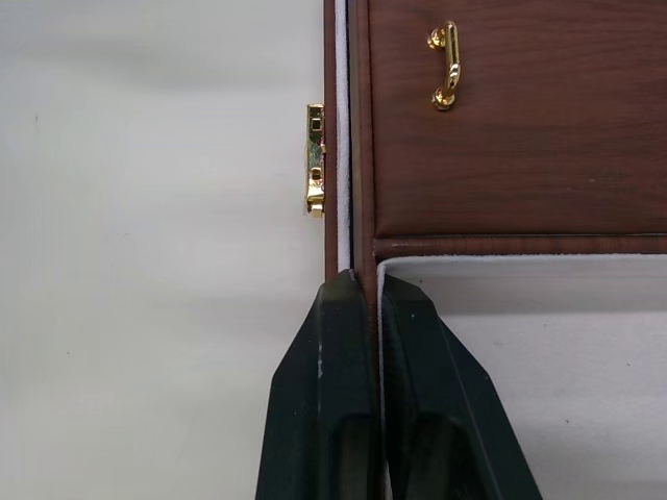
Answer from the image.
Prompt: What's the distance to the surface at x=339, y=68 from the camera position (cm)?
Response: 10.4 cm

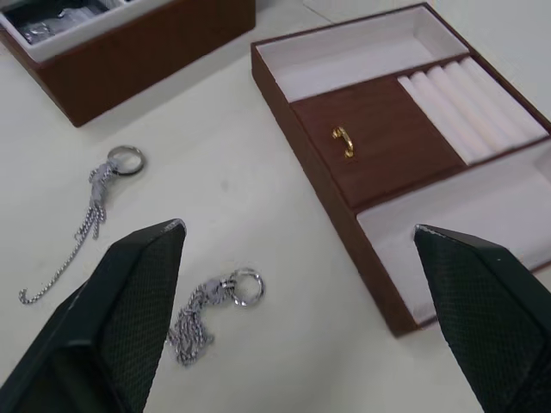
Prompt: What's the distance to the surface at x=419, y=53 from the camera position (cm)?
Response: 29.2 cm

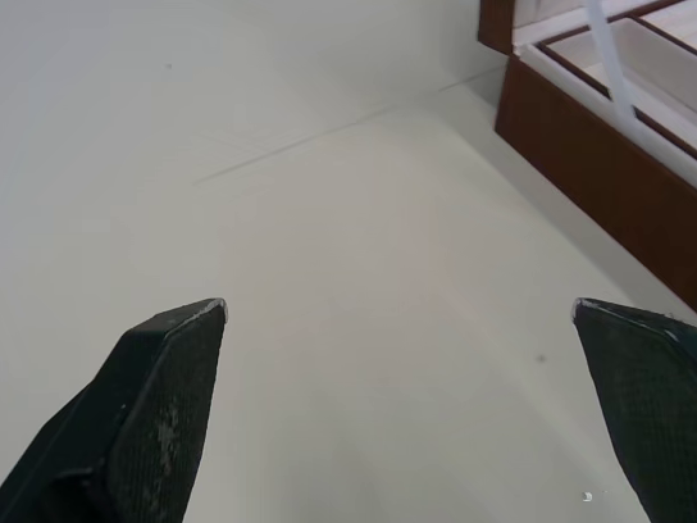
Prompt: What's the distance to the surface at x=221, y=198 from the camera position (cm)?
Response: 29.3 cm

